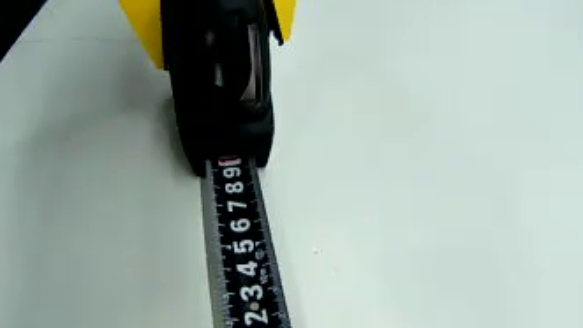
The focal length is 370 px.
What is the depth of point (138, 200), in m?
0.175
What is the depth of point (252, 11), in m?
0.141
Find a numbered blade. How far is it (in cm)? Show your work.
Pixel: (249, 302)
Opposite edges: (211, 278), (274, 263)
Apparent span = sqrt((274 - 211)^2 + (278 - 263)^2) = 65 px
Physical span ≈ 2.5 cm
Distance = focal length * physical span / apparent span = 370 * 2.5 / 65 = 14.2 cm
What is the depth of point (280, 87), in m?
0.227
